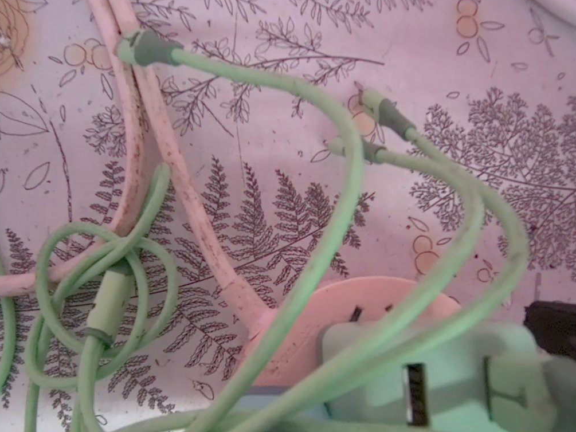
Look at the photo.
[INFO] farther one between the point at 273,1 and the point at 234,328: the point at 273,1
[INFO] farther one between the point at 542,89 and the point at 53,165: the point at 542,89
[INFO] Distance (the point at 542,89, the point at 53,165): 202 millimetres
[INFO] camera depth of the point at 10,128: 148 millimetres
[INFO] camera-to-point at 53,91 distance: 152 millimetres
